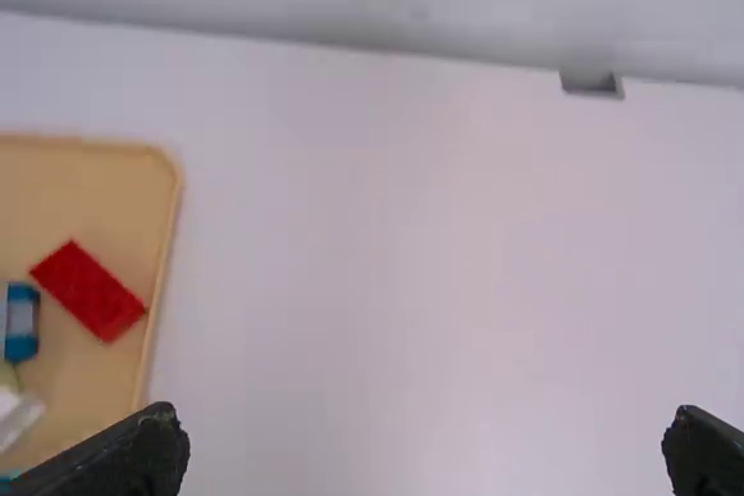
The distance from the fingertips to the flat red brick at pixel column 88, row 291 is 295mm.
